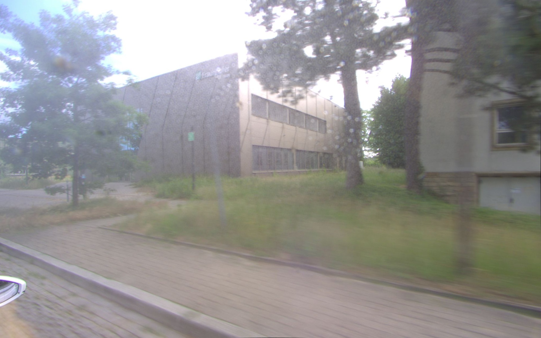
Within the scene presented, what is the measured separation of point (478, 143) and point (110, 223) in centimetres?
1576

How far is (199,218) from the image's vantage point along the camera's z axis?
6017mm

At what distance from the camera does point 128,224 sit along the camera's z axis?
266 inches

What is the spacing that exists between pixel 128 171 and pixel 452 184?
15083 mm

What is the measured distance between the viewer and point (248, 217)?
562cm

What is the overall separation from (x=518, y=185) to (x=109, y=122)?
17365 millimetres

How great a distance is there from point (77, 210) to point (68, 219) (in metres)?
1.77

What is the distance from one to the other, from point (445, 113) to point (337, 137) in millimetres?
26298

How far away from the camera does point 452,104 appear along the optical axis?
13.9 metres

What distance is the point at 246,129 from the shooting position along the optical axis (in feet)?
72.0

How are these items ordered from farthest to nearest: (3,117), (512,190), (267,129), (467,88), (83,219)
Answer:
(267,129)
(512,190)
(3,117)
(83,219)
(467,88)

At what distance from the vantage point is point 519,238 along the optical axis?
459 centimetres

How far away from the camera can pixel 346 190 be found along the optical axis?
453 inches

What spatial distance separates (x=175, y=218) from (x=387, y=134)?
4542 cm

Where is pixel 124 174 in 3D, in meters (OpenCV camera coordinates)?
(-5.62, 0.02, 10.60)

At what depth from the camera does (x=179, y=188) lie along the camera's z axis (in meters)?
14.0

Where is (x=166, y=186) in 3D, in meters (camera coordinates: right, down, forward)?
(-6.11, 0.67, 16.28)

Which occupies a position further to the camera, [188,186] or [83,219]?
[188,186]

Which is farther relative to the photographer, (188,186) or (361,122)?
(188,186)

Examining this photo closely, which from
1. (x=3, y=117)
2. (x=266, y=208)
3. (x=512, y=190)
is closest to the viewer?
(x=266, y=208)

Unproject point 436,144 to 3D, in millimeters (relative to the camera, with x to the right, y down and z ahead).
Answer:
(8561, -1466, 14339)

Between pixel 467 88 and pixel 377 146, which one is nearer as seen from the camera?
pixel 467 88

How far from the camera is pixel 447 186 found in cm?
1408
